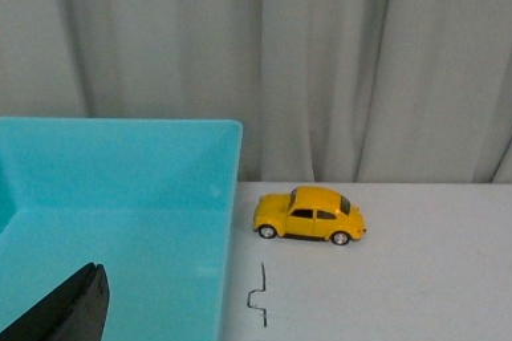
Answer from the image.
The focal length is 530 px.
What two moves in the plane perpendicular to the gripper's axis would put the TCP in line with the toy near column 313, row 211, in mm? right 37, down 219
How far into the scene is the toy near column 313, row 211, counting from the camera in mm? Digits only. 488
